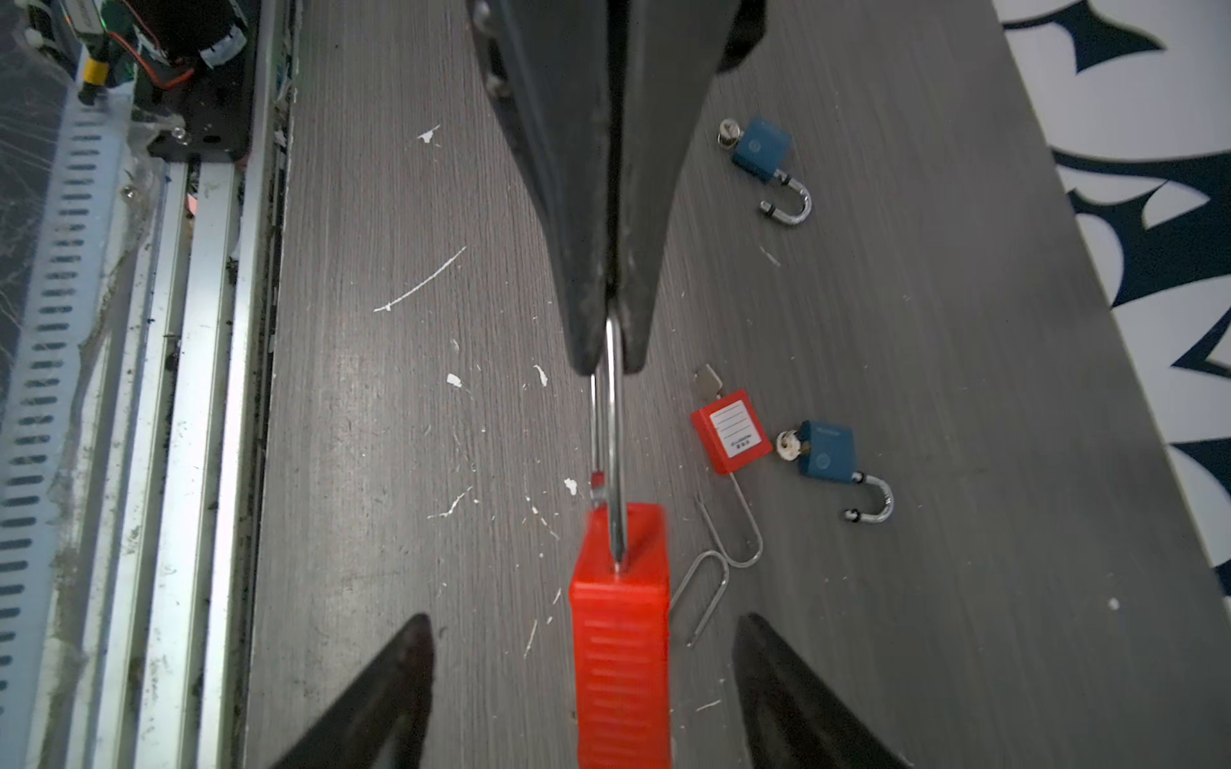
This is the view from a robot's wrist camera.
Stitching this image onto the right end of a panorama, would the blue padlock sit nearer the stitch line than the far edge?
No

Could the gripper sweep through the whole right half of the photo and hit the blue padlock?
Yes

